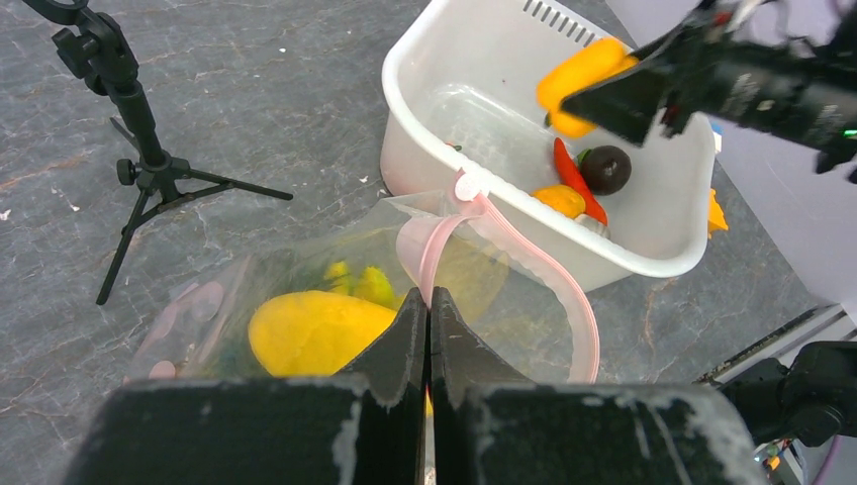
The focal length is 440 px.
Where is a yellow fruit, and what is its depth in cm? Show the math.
Location: (561, 197)
Endpoints: (544, 188), (584, 210)
Apparent size = √((584 - 544)² + (210 - 188)²) = 46 px
Physical size ≈ 5.2 cm
Distance from the camera = focal length × physical size / apparent size = 440 × 5.2 / 46 = 49.7 cm
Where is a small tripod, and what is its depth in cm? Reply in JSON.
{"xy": [96, 55], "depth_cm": 24.7}
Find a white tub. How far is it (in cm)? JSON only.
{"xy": [480, 47], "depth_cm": 54.0}
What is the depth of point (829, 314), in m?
0.646
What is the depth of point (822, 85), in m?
0.290
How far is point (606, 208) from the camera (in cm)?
57.5
